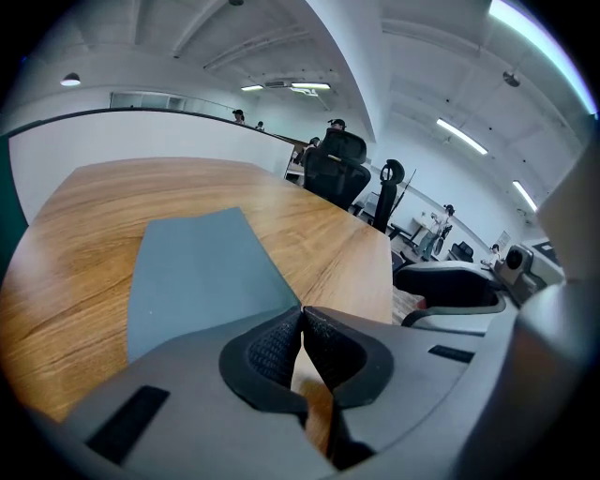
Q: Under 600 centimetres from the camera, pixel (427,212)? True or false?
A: true
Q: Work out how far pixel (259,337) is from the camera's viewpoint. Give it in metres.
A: The estimated depth of pixel (259,337) from the camera is 0.060 metres.
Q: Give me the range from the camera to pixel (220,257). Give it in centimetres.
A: The depth of pixel (220,257) is 17.2 centimetres.
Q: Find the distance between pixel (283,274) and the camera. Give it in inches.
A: The camera sees pixel (283,274) at a depth of 8.0 inches.
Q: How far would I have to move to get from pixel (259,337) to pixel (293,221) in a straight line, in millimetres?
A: Measured in 3D, the distance from pixel (259,337) to pixel (293,221) is 316 millimetres.
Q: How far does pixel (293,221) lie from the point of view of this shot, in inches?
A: The distance from the camera to pixel (293,221) is 14.3 inches.
